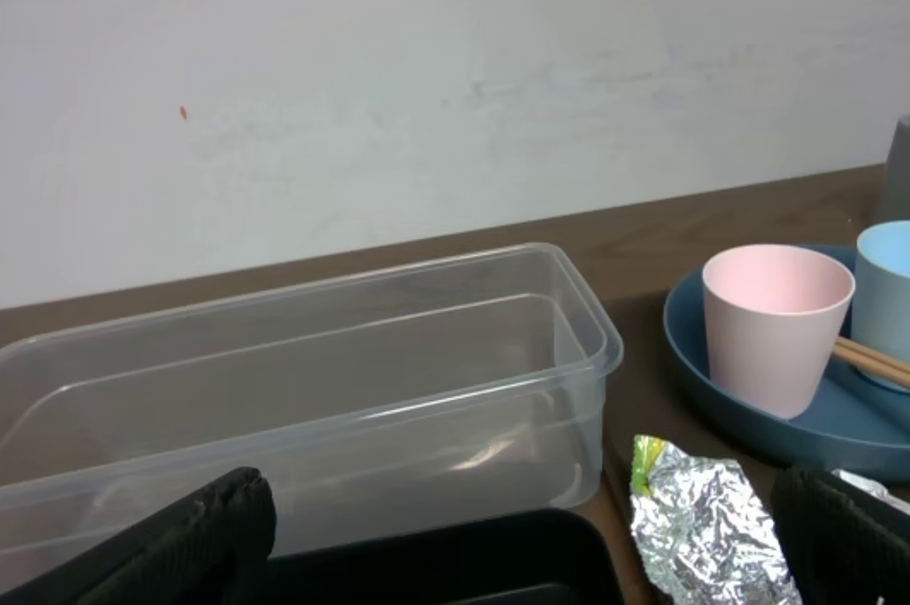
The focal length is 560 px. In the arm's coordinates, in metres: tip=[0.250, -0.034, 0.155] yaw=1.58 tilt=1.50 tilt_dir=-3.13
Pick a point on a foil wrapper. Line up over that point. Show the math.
Foil wrapper: pixel (712, 534)
Going straight down, the gripper lands: below the image
Error right in the image: about 0.073 m
Error up in the image: about 0.089 m
Image right, in the arm's axes = (cos(yaw), sin(yaw)) = (cos(1.58), sin(1.58)) = (-0.009, 1.000)
Image up, in the arm's axes = (-sin(yaw), cos(yaw)) = (-1.000, -0.009)
Move = error right * image right + error up * image up = 0.073 * (-0.009, 1.000) + 0.089 * (-1.000, -0.009) = (-0.090, 0.072) m
New position = tip + move = (0.250, -0.034) + (-0.090, 0.072) = (0.160, 0.038) m
Length of the move = sqrt((-0.090)^2 + 0.072^2) = 0.115 m
Lined up before the move (within 0.02 m)? 0.115 >= 0.02, so no
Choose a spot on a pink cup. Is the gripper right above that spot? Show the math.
Pink cup: pixel (775, 323)
Going straight down, the gripper lands: below the image
Error right in the image: about 0.119 m
Error up in the image: about 0.162 m
Image right, in the arm's axes = (cos(yaw), sin(yaw)) = (cos(1.58), sin(1.58)) = (-0.009, 1.000)
Image up, in the arm's axes = (-sin(yaw), cos(yaw)) = (-1.000, -0.009)
Move = error right * image right + error up * image up = 0.119 * (-0.009, 1.000) + 0.162 * (-1.000, -0.009) = (-0.163, 0.118) m
New position = tip + move = (0.250, -0.034) + (-0.163, 0.118) = (0.087, 0.084) m
Length of the move = sqrt((-0.163)^2 + 0.118^2) = 0.201 m
Lined up (within 0.02 m)? 0.201 >= 0.02, so no
